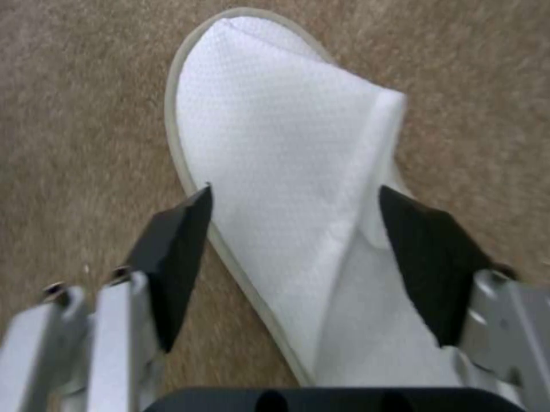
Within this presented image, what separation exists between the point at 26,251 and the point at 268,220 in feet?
0.484

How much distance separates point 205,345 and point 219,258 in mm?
35

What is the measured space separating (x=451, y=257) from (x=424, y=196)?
0.263 ft

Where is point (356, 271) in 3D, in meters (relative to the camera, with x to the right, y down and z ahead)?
(0.041, 0.025, 0.141)

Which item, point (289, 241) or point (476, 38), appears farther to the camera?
point (476, 38)

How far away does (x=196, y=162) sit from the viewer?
0.535 feet

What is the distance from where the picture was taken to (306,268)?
0.141 m

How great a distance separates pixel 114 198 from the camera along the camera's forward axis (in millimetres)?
170

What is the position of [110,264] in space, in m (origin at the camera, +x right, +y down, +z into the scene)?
(-0.096, 0.025, 0.159)

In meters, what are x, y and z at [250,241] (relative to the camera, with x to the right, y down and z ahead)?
(-0.014, 0.015, 0.151)

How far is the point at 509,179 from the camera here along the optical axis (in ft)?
0.531

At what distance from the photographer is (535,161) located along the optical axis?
0.164 m

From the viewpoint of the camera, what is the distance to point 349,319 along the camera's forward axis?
0.453 ft

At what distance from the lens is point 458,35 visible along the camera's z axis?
0.191 meters

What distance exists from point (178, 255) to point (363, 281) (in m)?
0.092

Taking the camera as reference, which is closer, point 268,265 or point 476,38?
point 268,265

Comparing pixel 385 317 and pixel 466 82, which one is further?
pixel 466 82

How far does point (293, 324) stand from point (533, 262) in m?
0.133

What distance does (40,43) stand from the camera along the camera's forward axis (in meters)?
0.206

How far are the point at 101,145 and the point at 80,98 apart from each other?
3.6 cm

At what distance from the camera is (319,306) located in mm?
136
